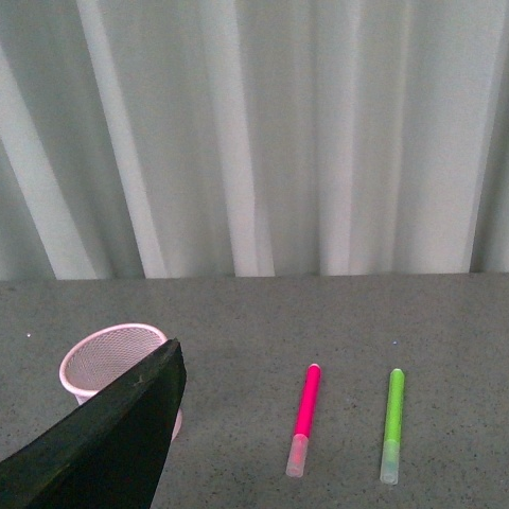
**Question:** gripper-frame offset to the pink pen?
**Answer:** Approximately 2 cm left, 28 cm down and 21 cm forward.

